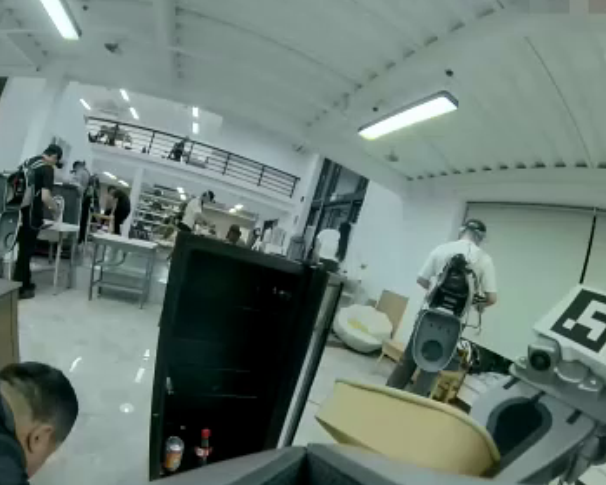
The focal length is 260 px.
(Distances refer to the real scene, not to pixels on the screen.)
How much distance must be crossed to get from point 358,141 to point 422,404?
157.37 inches

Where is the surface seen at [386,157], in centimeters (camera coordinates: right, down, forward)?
(102.6, -109.6, 328.9)

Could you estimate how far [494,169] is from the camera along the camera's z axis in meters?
3.110

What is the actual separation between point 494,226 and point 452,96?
200.1 centimetres

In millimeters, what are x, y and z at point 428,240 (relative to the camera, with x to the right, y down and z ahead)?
(1858, -86, 3767)

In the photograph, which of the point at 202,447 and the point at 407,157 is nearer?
the point at 202,447

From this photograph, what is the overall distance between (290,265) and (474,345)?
3167mm

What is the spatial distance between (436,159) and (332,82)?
1775 mm

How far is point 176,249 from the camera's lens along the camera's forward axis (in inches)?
23.56

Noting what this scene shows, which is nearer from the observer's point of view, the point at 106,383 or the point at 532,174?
the point at 106,383

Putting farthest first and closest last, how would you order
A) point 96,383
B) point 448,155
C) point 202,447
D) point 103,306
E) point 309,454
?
point 448,155 > point 103,306 > point 96,383 > point 202,447 > point 309,454

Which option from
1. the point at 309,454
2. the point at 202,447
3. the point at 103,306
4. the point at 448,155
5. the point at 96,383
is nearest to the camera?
the point at 309,454

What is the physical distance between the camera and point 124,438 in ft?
2.983

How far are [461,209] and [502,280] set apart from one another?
3.935 ft

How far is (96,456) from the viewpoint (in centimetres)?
73.8

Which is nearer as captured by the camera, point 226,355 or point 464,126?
point 226,355

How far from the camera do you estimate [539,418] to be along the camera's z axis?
0.413ft

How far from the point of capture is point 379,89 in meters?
2.542

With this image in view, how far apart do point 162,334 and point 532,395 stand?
0.708 m

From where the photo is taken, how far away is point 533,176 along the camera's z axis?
262.9cm

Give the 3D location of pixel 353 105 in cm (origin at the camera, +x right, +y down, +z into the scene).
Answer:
(55.0, -156.9, 293.8)

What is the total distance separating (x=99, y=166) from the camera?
15.746 ft

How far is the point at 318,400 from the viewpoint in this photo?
6.224 ft
